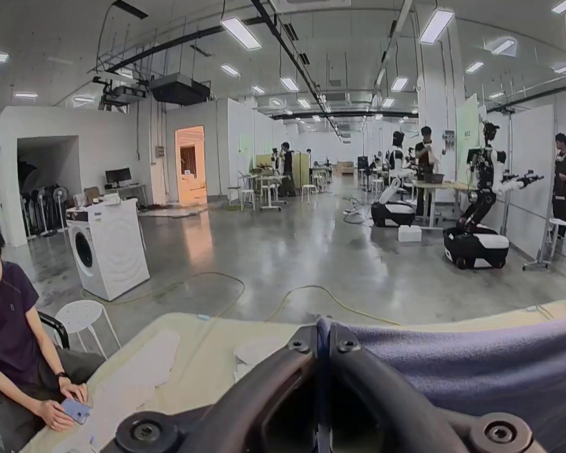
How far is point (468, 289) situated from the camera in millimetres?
1724

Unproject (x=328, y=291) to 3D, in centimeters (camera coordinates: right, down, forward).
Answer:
(36.9, 55.2, 204.6)

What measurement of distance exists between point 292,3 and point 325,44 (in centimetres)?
396.4

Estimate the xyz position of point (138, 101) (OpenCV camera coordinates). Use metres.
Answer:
(-4.372, -3.548, 6.114)

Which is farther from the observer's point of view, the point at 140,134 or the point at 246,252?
the point at 140,134

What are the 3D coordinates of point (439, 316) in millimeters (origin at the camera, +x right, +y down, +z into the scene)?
(1093, 660, 1484)

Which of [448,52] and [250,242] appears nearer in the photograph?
[250,242]

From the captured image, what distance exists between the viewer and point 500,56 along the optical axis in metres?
3.99

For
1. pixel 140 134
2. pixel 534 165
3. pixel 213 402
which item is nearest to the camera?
pixel 213 402

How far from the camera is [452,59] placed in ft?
13.15

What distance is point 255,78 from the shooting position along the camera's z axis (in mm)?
6722

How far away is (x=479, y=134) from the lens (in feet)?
8.41

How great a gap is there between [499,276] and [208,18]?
22.833ft

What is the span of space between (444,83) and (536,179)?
4065 millimetres

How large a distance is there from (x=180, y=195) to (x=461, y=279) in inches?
279.88

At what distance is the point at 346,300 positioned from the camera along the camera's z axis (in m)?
1.89

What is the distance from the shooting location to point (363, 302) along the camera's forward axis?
1.83m

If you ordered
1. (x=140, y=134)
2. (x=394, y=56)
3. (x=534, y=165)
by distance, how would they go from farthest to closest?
(x=140, y=134)
(x=394, y=56)
(x=534, y=165)

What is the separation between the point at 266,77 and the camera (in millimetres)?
6681

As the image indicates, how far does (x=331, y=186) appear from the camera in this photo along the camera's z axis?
667.6cm

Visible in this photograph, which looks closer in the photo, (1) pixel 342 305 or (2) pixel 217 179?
(1) pixel 342 305

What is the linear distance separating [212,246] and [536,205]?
161.86 inches

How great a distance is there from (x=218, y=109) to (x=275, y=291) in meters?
5.91
